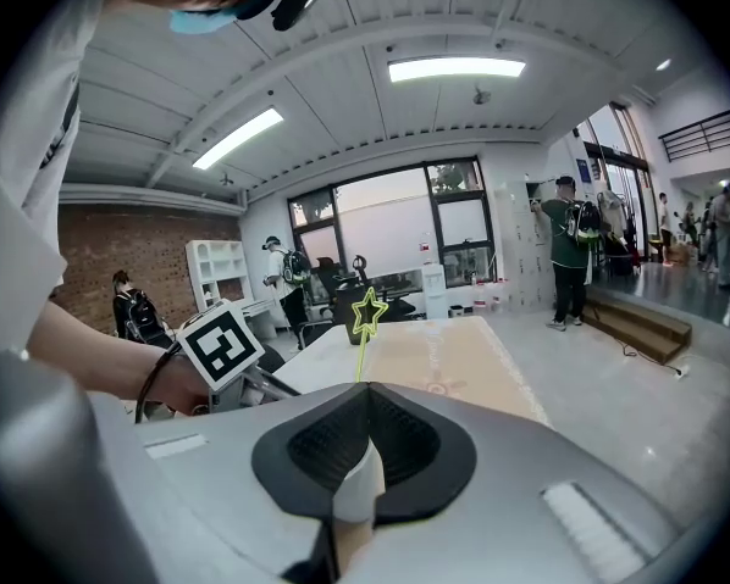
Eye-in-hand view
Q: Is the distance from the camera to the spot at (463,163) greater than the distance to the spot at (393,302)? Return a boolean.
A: True
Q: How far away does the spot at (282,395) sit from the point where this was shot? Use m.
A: 0.19
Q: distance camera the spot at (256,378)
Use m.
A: 0.18
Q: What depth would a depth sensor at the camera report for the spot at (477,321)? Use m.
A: 0.55
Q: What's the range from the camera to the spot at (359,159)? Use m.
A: 2.44
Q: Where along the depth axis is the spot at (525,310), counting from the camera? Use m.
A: 2.00
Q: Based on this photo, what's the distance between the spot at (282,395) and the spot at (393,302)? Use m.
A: 1.90
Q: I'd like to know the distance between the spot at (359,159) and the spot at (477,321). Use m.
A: 2.88
